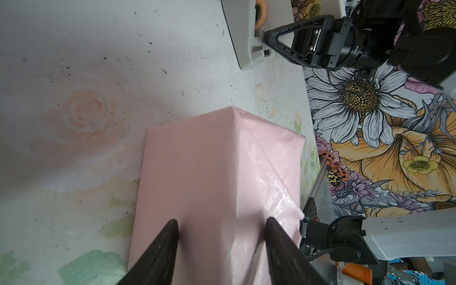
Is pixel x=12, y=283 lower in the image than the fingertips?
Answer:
yes
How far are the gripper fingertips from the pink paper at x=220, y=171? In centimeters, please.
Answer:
approx 3.8 centimeters
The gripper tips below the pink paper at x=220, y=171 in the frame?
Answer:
yes
